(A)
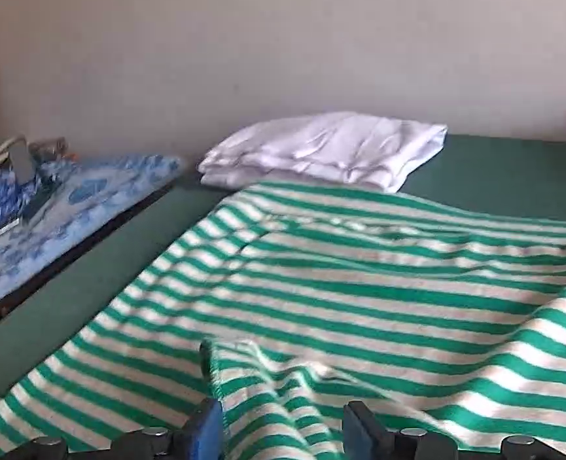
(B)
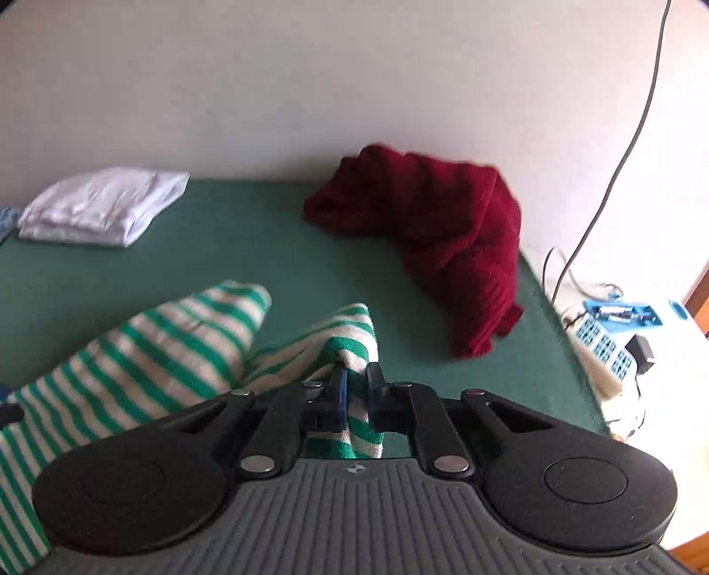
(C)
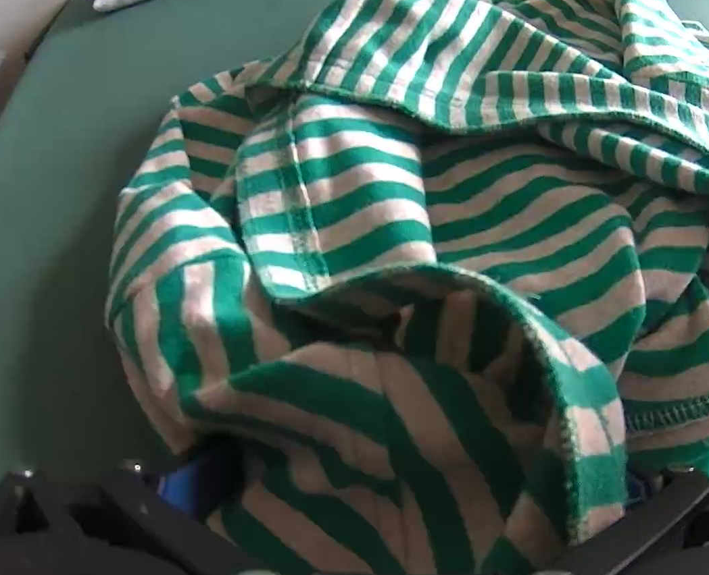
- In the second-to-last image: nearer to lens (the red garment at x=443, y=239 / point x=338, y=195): red garment at x=443, y=239
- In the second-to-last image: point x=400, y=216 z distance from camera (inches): 15
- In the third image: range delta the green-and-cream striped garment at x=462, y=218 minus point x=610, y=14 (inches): -3
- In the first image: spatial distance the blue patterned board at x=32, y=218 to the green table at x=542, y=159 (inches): 30
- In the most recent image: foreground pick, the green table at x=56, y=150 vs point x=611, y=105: point x=611, y=105
